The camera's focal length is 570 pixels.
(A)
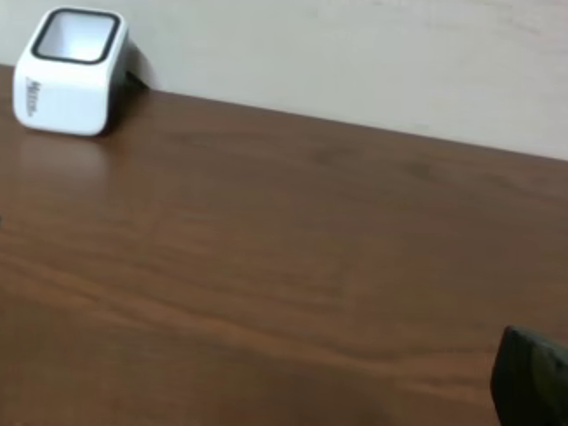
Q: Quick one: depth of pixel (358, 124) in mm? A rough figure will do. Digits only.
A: 603
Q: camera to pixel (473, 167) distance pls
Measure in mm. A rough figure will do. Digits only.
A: 560
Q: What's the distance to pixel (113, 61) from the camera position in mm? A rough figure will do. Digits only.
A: 481
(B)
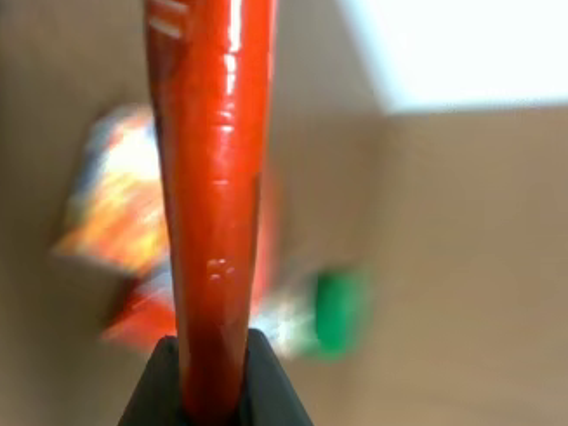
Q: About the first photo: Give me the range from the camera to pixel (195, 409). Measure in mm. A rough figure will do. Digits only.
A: 284
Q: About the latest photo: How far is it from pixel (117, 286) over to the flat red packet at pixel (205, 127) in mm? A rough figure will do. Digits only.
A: 272
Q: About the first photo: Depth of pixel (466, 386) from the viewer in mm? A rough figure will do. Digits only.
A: 332
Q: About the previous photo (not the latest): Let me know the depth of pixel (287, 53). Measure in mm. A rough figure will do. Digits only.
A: 569
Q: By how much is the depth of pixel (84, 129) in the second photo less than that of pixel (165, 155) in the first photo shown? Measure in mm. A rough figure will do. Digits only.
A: 212
